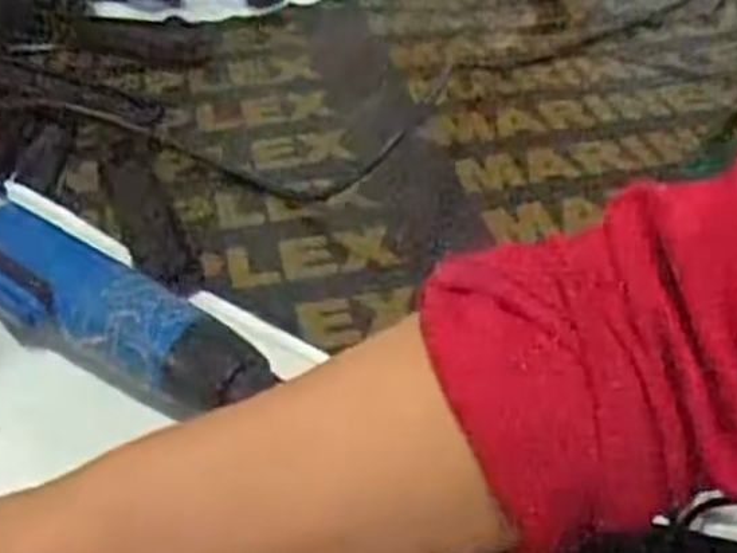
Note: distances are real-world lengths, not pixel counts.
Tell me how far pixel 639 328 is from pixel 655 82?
388 mm

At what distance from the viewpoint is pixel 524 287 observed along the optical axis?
0.308m

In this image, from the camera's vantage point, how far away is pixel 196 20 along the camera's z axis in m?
0.741

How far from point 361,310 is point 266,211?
100 millimetres

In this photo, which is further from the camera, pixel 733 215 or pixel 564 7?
pixel 564 7

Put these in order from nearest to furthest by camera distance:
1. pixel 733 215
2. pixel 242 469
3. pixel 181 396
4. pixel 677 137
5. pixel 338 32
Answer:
pixel 242 469
pixel 733 215
pixel 181 396
pixel 677 137
pixel 338 32

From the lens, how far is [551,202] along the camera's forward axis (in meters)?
0.545

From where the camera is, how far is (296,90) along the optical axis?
649mm

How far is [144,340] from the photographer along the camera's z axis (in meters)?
0.402

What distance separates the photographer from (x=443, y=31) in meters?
0.709

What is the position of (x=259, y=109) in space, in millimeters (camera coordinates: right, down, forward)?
(-69, -106, 631)

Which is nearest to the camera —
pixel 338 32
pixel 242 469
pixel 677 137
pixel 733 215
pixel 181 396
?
pixel 242 469

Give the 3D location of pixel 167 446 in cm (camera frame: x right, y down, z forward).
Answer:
(-5.6, 4.7, 27.5)

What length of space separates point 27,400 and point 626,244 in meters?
0.253

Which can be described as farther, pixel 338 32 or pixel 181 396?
pixel 338 32

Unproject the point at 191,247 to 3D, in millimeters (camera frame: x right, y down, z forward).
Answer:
(-89, -15, 500)

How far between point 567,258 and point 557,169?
26.2 centimetres

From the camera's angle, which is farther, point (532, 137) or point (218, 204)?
point (532, 137)

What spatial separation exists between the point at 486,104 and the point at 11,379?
0.338 m

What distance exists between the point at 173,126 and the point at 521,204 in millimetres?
216

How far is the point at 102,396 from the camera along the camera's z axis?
1.371 ft

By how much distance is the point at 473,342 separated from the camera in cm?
30.2

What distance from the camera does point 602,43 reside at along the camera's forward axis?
68.7 centimetres
